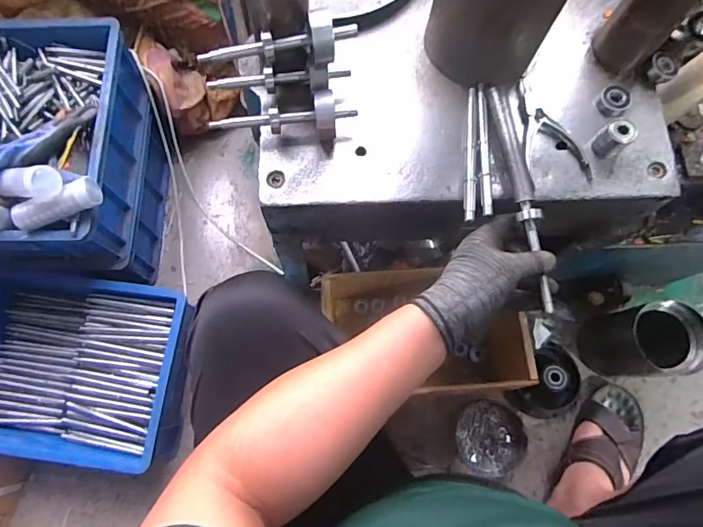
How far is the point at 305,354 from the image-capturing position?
458 mm

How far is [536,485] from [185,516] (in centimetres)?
73.2

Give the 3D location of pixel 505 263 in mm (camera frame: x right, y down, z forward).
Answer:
(143, 0, 441)

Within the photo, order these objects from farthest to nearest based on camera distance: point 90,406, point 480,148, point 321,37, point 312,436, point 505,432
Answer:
1. point 505,432
2. point 90,406
3. point 480,148
4. point 321,37
5. point 312,436

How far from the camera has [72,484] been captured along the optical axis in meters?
0.811

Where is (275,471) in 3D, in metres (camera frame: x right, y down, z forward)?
(-0.062, 0.170, 0.368)

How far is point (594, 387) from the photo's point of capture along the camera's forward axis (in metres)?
0.900

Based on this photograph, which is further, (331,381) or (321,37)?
(321,37)

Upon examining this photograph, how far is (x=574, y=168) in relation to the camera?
20.76 inches

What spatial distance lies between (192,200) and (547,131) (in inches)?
28.28

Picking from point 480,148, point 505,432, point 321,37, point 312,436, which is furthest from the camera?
point 505,432

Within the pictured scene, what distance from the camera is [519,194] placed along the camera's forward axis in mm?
501

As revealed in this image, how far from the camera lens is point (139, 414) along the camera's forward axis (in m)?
0.766

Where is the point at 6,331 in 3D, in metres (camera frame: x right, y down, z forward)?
(-0.649, 0.128, 0.811)

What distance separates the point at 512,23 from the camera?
0.468 meters

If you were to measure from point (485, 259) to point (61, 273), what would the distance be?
756mm

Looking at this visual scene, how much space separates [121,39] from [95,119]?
0.177 metres

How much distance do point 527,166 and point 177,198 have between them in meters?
0.730

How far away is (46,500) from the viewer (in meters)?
0.804

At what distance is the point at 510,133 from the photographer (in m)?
0.514

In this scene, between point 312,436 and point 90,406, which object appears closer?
point 312,436

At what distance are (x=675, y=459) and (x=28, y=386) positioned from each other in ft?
3.269
